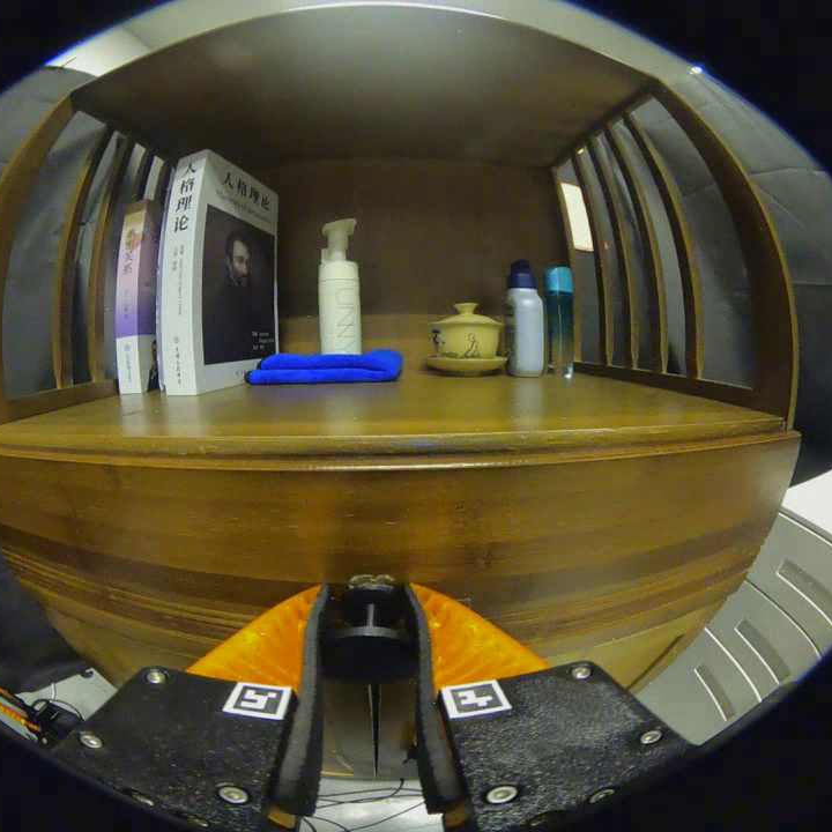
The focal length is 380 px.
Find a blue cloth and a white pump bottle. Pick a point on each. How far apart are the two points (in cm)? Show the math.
Blue cloth: pixel (284, 368), depth ≈ 34.0 cm
White pump bottle: pixel (340, 336), depth ≈ 37.2 cm
Gap across the image ≈ 6.5 cm
Depth gap = 37.2 − 34.0 = 3.2 cm
Distance = √(gap across the image² + depth gap²) = √(6.5² + 3.2²) = 7.2 cm
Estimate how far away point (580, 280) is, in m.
0.396
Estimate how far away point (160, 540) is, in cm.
14.8
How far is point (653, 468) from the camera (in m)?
0.129
